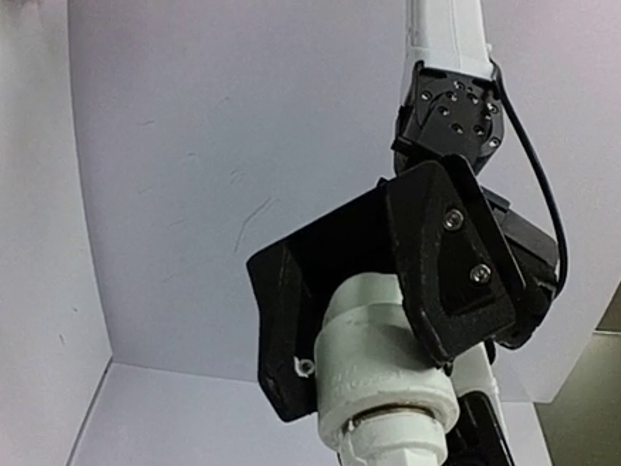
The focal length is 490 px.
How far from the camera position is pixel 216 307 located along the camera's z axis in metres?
0.869

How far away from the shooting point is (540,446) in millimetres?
875

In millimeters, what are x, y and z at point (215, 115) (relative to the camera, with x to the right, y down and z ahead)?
(-136, -169, 683)

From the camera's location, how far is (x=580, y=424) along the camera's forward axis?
39.34 inches

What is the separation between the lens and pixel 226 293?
0.850 metres

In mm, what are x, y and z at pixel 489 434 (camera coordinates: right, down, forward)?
(71, 79, 174)

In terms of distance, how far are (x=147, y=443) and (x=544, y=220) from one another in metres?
0.801

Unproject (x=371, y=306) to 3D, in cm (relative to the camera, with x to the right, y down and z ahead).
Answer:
(1.7, 2.0, 13.4)

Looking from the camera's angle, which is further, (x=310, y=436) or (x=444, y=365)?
(x=310, y=436)

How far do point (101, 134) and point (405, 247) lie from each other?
0.679 m

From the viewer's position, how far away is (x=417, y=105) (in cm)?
27.4

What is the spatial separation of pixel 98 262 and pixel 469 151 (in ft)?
2.374

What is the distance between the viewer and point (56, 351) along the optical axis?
670 millimetres

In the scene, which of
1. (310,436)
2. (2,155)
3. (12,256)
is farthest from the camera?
(310,436)

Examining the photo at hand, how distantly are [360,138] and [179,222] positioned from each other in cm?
31.5

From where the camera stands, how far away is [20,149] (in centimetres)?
53.3

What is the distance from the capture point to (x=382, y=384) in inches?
4.36

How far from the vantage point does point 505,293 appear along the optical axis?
0.159m

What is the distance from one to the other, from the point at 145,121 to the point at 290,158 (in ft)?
0.731

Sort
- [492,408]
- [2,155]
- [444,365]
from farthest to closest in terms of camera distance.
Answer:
[2,155] → [492,408] → [444,365]

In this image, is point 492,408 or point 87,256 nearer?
point 492,408

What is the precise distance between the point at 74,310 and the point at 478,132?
0.697 metres

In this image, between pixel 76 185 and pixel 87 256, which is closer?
pixel 76 185
